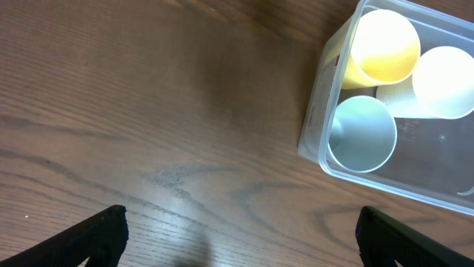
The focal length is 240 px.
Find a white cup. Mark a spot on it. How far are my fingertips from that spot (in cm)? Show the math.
Where the fingertips would meet: pixel (236, 219), depth: about 9.5 cm
White cup: pixel (433, 96), depth: about 25.0 cm
Forward = object depth - fingertip depth = 25.0 - 9.5 = 15.5 cm
Right of the fingertips: about 20.5 cm
Down from the fingertips: about -7.3 cm
Distance = sqrt(forward^2 + right^2 + down^2) = sqrt(15.5^2 + 20.5^2 + (-7.3)^2) = 26.7 cm
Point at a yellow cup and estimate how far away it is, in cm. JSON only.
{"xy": [386, 51], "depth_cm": 26.7}
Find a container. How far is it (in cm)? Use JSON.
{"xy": [426, 173], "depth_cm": 34.0}
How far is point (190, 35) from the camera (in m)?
0.308
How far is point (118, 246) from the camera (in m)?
0.091
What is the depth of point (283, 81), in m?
0.320
